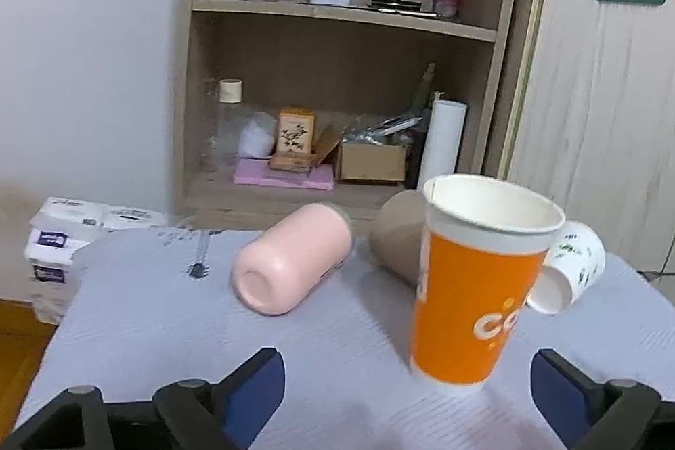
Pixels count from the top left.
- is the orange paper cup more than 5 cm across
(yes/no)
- yes
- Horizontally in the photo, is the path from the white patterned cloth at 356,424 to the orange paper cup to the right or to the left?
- right
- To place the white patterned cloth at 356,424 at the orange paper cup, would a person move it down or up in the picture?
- up
